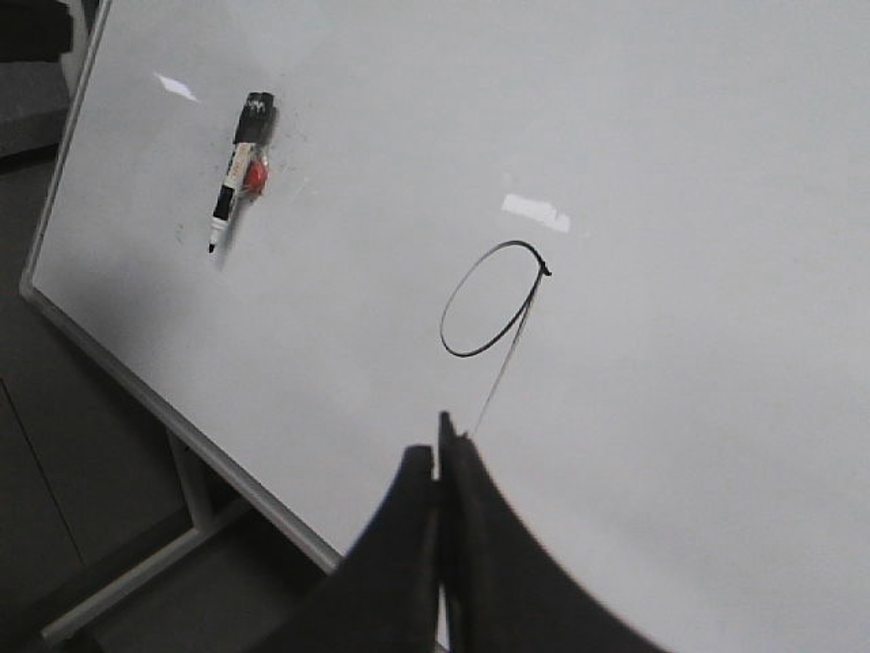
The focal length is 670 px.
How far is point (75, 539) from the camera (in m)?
1.12
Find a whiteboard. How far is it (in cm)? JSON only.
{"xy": [672, 431], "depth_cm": 36.4}
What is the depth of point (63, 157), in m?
0.78
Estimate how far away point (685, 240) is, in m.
0.37
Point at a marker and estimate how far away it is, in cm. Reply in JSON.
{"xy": [254, 119], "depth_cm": 54.7}
